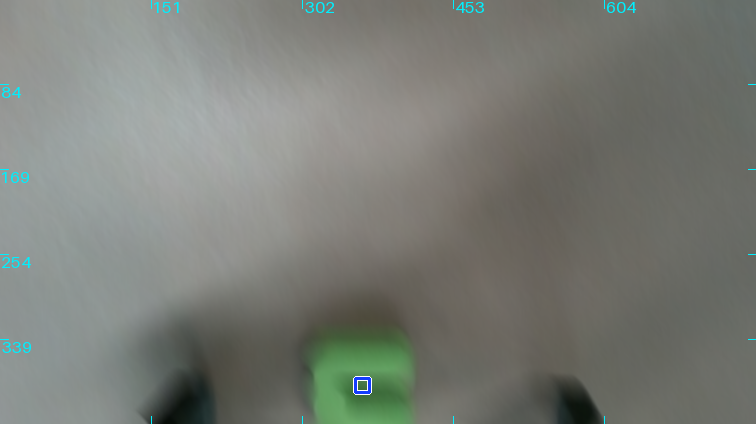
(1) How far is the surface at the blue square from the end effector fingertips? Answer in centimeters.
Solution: 2.3 centimeters
